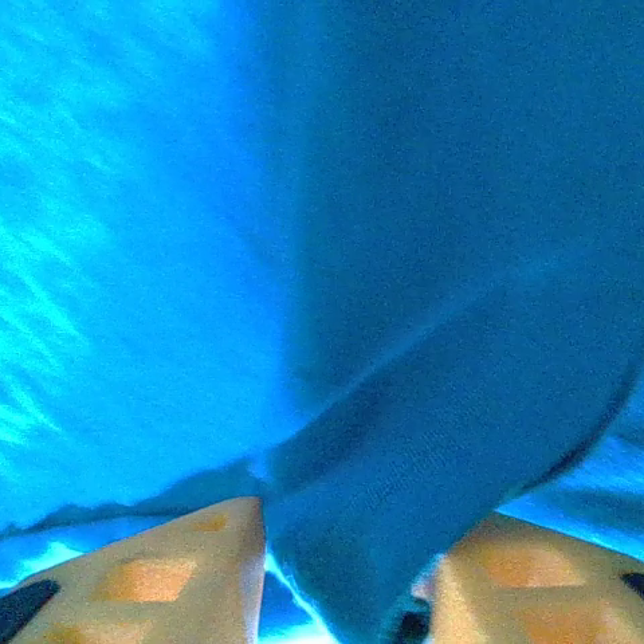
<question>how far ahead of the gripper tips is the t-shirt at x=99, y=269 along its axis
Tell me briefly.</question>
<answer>Approximately 6.3 centimetres.</answer>
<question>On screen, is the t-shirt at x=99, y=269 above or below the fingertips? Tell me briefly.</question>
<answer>In the shot, the t-shirt at x=99, y=269 is above the fingertips.</answer>
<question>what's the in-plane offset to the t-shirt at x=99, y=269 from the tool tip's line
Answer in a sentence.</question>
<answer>Shift it 6.2 centimetres to the left and 2.5 centimetres up.</answer>
